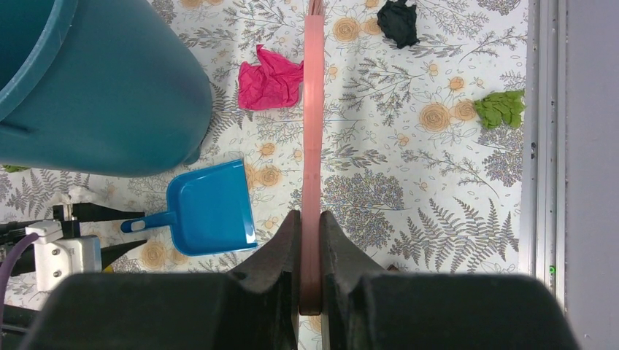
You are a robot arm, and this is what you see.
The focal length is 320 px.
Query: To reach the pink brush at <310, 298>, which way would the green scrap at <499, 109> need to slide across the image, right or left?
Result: Left.
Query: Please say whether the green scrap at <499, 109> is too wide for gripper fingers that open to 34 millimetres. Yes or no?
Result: Yes.
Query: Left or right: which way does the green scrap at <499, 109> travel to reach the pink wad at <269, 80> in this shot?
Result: Left.
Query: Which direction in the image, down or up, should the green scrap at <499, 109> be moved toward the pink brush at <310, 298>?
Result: Down.
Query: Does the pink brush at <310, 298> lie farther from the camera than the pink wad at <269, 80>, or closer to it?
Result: Closer.
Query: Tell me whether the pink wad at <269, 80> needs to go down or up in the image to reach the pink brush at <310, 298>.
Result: Down.
